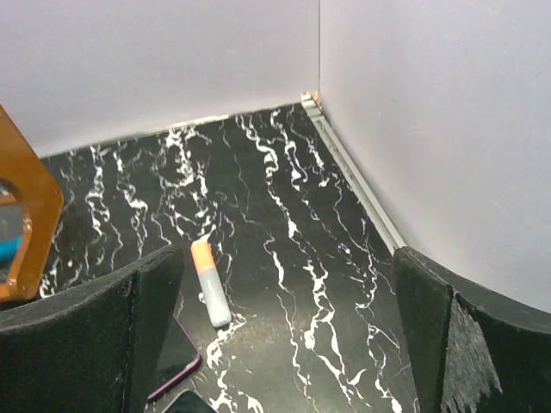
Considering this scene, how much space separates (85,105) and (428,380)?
699 millimetres

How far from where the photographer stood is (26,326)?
7.2 cm

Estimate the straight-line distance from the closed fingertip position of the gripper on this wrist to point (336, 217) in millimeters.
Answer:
389

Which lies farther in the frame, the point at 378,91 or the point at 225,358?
the point at 378,91

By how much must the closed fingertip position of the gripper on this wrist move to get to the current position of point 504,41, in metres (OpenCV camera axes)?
(0.176, -0.149, 0.130)

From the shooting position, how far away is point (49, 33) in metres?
0.570

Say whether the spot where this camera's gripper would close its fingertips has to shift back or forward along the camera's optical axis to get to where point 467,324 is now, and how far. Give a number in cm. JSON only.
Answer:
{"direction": "back", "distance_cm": 7.0}

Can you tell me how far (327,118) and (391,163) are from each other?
0.864ft

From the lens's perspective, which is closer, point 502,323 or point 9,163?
point 502,323

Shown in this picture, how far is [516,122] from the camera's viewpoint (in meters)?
0.285

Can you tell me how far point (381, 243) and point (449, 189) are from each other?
13.0 centimetres

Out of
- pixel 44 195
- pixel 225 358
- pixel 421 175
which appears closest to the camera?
pixel 225 358

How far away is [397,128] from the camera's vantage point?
1.551 feet

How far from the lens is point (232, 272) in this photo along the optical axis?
48.1cm

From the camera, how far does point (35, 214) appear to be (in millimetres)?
511

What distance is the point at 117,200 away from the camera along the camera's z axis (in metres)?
0.587

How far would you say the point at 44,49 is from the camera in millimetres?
583

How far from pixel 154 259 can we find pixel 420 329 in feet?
0.293

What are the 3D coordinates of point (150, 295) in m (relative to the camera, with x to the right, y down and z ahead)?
(-0.039, 0.028, 0.121)

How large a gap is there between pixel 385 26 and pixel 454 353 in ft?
1.475

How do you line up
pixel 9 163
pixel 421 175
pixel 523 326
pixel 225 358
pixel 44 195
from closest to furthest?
pixel 523 326, pixel 225 358, pixel 421 175, pixel 9 163, pixel 44 195

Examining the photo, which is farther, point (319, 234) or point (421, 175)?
point (319, 234)

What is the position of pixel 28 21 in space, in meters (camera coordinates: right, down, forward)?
(-0.345, -0.261, 0.552)

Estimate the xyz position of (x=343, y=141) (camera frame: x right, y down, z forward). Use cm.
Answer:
(12.4, -11.8, 67.5)

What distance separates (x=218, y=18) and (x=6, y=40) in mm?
302

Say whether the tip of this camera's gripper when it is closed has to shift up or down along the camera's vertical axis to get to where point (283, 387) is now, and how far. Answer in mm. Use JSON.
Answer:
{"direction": "down", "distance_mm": 167}

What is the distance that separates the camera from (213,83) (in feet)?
2.269
